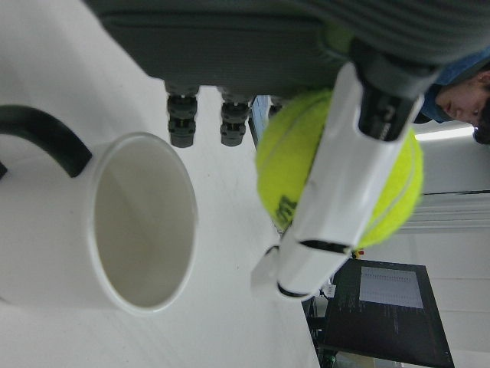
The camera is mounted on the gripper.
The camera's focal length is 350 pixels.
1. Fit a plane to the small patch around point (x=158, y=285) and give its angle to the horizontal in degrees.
83
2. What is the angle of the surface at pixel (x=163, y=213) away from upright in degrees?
0
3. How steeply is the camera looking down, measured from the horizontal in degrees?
21
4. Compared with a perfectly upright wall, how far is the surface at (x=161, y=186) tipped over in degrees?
3
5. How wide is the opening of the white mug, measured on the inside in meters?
0.088
